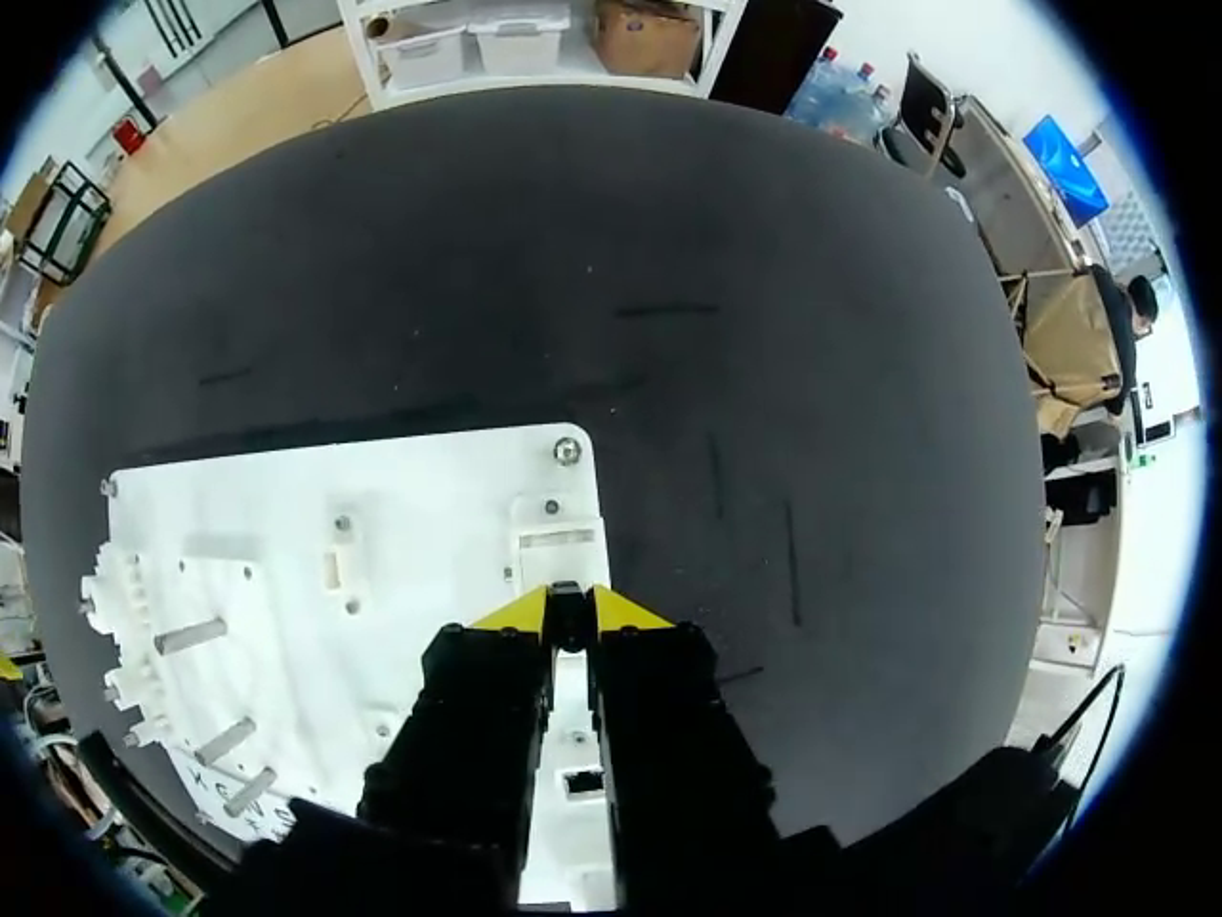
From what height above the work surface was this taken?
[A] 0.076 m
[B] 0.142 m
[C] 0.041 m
[B]
